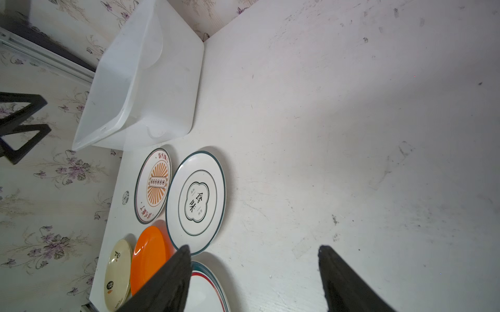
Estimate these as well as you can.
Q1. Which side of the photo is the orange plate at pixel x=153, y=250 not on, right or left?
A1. Right.

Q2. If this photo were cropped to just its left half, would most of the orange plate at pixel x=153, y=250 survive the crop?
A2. Yes.

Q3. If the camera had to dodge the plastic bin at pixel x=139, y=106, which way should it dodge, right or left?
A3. Right.

